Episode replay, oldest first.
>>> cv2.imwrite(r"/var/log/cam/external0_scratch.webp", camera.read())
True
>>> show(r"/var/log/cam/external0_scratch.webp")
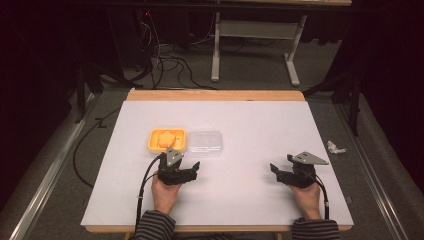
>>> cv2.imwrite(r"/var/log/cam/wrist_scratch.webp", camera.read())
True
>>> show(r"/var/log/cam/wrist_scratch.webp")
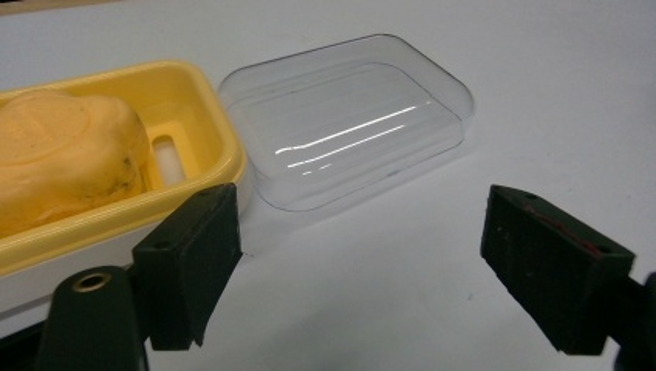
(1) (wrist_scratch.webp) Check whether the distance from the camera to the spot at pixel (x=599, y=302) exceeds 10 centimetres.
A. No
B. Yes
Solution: A. No
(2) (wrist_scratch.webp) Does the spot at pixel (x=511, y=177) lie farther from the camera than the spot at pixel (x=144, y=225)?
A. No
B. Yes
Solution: B. Yes
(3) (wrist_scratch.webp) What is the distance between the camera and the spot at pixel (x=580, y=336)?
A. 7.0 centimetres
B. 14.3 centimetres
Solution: A. 7.0 centimetres
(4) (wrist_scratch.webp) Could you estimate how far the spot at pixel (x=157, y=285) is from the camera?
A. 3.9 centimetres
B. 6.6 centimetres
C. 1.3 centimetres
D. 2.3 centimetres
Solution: B. 6.6 centimetres
